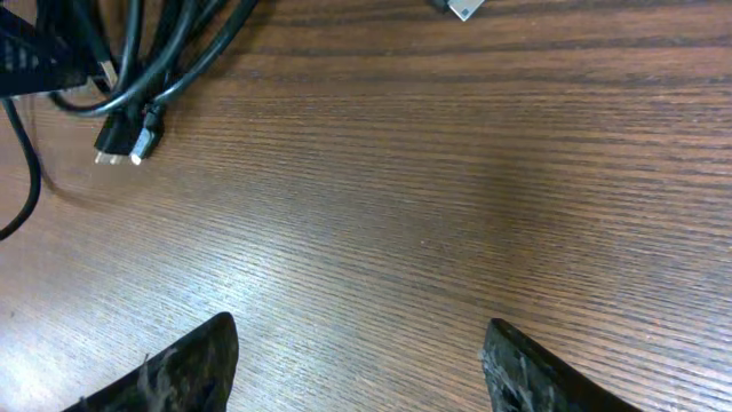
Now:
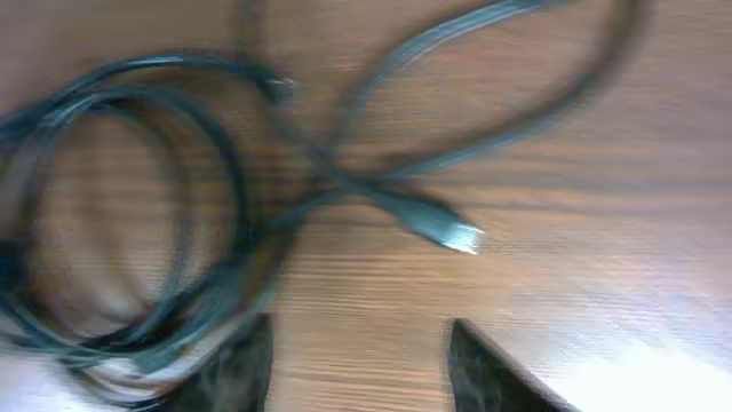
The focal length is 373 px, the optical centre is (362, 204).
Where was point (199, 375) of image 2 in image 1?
on the gripper
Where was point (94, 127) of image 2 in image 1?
out of view
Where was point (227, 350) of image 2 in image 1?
on the gripper
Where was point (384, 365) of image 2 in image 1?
[579, 302]
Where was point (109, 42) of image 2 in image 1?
out of view
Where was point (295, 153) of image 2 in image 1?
out of view
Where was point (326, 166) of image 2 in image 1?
out of view
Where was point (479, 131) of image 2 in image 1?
out of view
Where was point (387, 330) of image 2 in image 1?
[592, 251]
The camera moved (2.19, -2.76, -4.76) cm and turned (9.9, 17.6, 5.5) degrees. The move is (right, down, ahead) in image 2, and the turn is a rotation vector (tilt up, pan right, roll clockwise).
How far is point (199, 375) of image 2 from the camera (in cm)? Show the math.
In image 1: it moves with the camera, so can't triangulate
Depth ~ 6.3 cm
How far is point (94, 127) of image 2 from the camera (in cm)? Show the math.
In image 1: out of view, so can't triangulate
Depth ~ 20.1 cm
